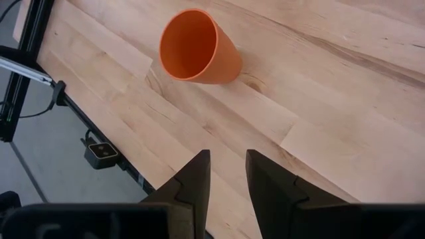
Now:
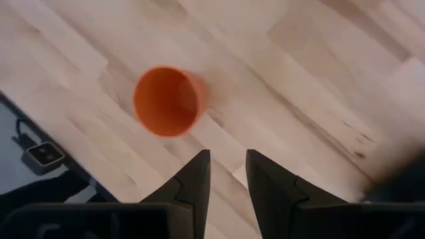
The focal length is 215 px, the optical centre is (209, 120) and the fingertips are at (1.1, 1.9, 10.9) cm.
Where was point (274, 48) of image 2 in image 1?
out of view
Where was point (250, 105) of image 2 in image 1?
[286, 59]
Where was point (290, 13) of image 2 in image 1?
out of view
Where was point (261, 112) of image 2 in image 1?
[300, 63]
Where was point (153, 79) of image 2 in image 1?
[177, 35]
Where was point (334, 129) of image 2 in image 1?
[401, 57]
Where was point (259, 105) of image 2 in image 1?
[296, 56]
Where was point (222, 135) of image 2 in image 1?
[262, 100]
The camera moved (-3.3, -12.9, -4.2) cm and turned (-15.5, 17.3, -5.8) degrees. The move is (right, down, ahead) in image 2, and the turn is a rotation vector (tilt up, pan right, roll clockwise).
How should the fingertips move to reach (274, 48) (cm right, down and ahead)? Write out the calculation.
Match in image 1: out of view, so can't triangulate
Depth ≈ 29.4 cm
Right of the camera ≈ 9.0 cm
Down from the camera ≈ -10.0 cm
Offset = (right, down, depth) − fingertips = (9.0, -10.0, 29.4) − (1.1, 1.9, 10.9) = (7.9, -11.9, 18.5) cm
Is that point where the fingertips would close? no
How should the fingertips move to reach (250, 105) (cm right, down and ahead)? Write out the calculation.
Match in image 1: (286, 59)
Lens distortion: small
Corrected for the turn = (286, 59) rotated by (15.5, -17.3, 5.8) degrees = (231, 1)
Parallax in y = 1 − 105 = -104 px
Pixels from centre = 1 − 120 = -119 px
Depth = (focal length × move down − pixels from centre × move ahead) ÷ parallax = (215 × (-12.9) − (-119) × (-4.2)) ÷ (-104) = (-2773.5 − 499.8) ÷ (-104) = -3273.3 ÷ (-104) = 31.5 cm
Right of the camera = (x − centre x) × depth ÷ focal length = (250 − 209) × 31.5 ÷ 215 = 6.0 cm
Down from the camera = (y − centre y) × depth ÷ focal length = (105 − 120) × 31.5 ÷ 215 = -2.2 cm
Offset = (right, down, depth) − fingertips = (6.0, -2.2, 31.5) − (1.1, 1.9, 10.9) = (4.9, -4.1, 20.6) cm
Is that point where the fingertips would close? no
